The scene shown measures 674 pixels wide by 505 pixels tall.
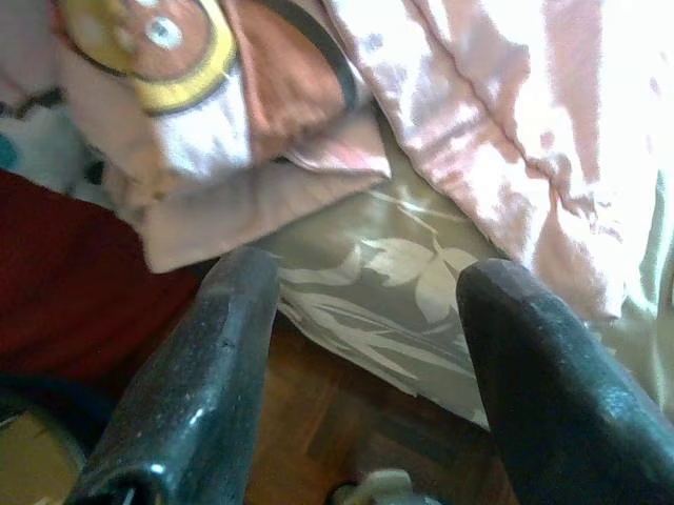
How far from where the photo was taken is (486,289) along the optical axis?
8.8 centimetres

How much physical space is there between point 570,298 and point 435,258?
0.083 meters

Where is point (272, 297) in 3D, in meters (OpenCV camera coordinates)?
(-0.013, 0.009, 0.091)

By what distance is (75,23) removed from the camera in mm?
221

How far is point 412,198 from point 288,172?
83mm

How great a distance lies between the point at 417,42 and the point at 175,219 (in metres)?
0.183

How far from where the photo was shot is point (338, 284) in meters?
0.321

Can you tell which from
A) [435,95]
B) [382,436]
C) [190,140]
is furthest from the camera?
[382,436]

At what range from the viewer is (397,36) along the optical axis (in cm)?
23.9

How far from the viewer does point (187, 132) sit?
20.8 centimetres

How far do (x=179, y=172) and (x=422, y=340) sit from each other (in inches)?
8.94

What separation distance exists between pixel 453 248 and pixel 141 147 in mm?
197

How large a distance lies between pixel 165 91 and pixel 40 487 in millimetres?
443

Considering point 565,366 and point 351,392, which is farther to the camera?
point 351,392

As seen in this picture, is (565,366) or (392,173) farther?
(392,173)

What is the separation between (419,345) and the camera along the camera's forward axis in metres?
0.353

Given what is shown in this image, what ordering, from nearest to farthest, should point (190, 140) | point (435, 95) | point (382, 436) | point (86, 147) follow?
1. point (190, 140)
2. point (435, 95)
3. point (86, 147)
4. point (382, 436)

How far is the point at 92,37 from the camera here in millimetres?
219

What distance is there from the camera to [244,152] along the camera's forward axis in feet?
0.747

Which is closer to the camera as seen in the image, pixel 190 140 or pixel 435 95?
pixel 190 140

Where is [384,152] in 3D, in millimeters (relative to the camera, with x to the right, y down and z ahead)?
(33, -65, 269)

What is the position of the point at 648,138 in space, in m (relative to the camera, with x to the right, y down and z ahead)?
(0.211, -0.077, 0.278)

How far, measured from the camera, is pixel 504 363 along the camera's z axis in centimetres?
7.8
